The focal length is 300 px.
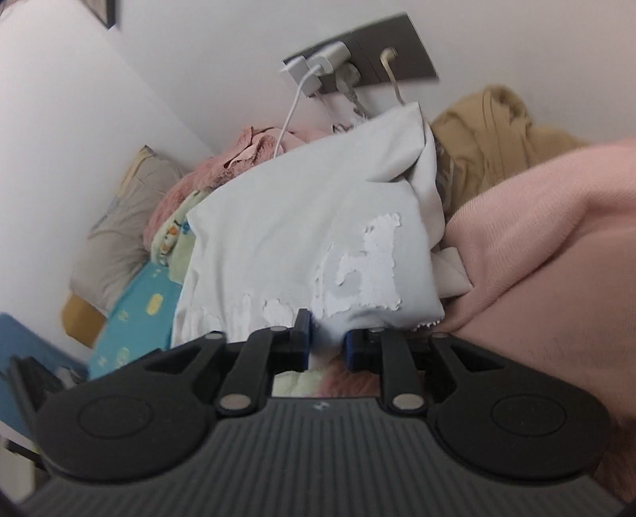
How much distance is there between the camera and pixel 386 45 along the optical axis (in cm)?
28.9

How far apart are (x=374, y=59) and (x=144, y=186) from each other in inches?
39.30

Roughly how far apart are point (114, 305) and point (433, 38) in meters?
1.152

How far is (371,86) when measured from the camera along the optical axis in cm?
36.8

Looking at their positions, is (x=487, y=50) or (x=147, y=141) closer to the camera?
(x=487, y=50)

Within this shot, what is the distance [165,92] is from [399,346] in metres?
1.224

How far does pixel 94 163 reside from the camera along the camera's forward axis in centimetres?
93.4

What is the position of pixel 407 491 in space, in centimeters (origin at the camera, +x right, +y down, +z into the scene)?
(1.3, 3.8, 3.3)

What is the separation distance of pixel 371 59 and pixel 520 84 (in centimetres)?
19.1

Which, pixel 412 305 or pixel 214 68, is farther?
pixel 214 68

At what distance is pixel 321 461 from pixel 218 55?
0.686m

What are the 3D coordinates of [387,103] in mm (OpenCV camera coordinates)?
(91, -205, 380)

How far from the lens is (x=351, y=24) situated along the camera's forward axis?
0.937 feet

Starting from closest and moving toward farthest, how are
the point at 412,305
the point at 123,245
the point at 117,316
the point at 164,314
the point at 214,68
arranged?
the point at 412,305, the point at 214,68, the point at 164,314, the point at 117,316, the point at 123,245

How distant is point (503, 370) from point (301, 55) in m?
0.470

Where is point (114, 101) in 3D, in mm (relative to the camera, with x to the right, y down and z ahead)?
(-892, -625, 906)

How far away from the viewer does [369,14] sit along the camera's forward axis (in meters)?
0.259

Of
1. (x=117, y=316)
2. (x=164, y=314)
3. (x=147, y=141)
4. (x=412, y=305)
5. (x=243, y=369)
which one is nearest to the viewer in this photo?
(x=243, y=369)

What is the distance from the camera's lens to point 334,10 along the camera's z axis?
10.94 inches

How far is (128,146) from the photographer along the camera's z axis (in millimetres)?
1009

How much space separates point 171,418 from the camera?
46 mm

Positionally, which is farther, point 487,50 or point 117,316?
point 117,316

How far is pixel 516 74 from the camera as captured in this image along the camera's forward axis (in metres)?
0.213
